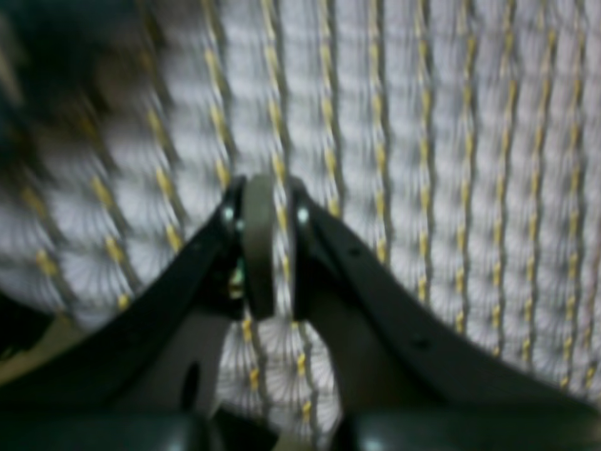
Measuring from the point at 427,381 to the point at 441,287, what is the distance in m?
0.170

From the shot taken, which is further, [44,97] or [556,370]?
[556,370]

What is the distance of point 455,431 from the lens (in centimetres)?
3.9

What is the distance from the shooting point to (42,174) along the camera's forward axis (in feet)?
0.442

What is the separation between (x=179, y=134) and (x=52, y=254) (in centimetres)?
7.5

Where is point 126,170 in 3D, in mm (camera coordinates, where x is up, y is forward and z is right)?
(24, 145, -76)

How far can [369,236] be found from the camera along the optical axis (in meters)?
0.187

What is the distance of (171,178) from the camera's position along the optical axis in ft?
0.497

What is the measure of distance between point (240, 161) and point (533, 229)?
18.6 cm

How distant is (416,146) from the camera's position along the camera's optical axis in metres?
0.190

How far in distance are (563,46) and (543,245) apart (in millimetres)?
120

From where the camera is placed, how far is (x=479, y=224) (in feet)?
0.688

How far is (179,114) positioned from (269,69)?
0.047 meters

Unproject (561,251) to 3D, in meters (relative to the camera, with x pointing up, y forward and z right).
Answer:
(-0.017, 0.233, 0.169)

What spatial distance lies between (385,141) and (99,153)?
0.453 ft

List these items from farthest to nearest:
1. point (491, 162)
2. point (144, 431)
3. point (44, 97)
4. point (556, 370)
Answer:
point (556, 370) → point (491, 162) → point (44, 97) → point (144, 431)

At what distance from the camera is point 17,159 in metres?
0.131

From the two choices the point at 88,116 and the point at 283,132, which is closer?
the point at 88,116

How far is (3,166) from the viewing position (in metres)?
0.130

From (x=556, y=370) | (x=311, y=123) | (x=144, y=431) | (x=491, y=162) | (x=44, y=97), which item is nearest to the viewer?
(x=144, y=431)

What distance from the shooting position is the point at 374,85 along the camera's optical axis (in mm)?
178

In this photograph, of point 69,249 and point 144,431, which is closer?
point 144,431

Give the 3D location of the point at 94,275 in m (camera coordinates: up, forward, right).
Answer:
(-0.022, 0.145, -0.091)
